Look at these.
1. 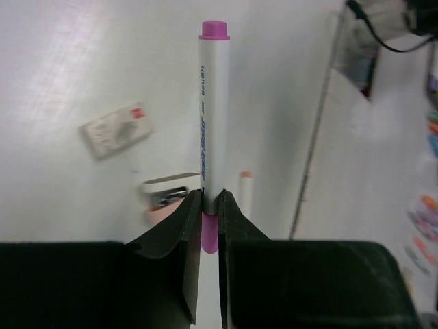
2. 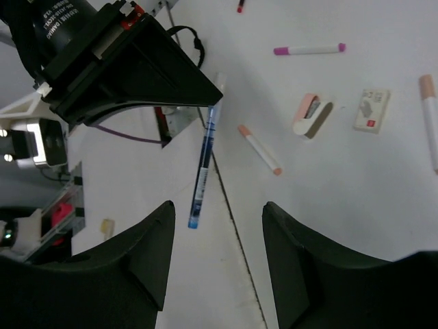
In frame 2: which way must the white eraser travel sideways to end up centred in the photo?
left
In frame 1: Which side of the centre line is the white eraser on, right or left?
left
